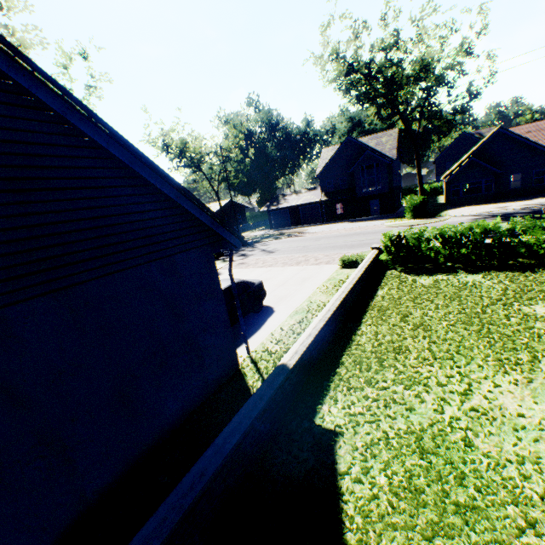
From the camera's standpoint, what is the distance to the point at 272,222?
4734cm

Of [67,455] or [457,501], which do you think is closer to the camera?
[457,501]

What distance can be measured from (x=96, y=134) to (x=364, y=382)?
6.80 metres

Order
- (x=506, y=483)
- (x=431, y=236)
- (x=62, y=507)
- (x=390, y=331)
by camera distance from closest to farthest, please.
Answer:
(x=506, y=483) < (x=62, y=507) < (x=390, y=331) < (x=431, y=236)

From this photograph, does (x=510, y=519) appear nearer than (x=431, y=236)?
Yes

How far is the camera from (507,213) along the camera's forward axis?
72.3 ft

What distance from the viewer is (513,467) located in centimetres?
386

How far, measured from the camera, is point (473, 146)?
5494 cm

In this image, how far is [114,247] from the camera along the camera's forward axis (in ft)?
15.6

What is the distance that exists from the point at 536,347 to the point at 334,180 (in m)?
37.3

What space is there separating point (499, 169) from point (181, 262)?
37.2 metres

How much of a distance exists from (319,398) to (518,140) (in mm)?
38738

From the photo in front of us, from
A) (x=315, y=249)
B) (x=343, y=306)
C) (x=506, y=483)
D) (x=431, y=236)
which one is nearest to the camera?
(x=506, y=483)

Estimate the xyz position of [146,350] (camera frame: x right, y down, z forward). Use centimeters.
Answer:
(-242, 149, 522)

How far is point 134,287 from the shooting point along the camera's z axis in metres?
5.05

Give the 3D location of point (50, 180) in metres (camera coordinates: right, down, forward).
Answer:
(-3.26, -1.35, 4.01)

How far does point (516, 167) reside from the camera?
98.9ft

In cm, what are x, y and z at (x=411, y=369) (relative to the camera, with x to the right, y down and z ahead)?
(318, 221, 623)

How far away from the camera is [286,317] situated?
10.3 metres

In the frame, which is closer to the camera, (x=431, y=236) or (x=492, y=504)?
(x=492, y=504)

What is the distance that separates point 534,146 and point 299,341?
37.9m

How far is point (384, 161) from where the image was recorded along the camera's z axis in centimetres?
3522

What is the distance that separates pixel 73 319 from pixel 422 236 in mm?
13208
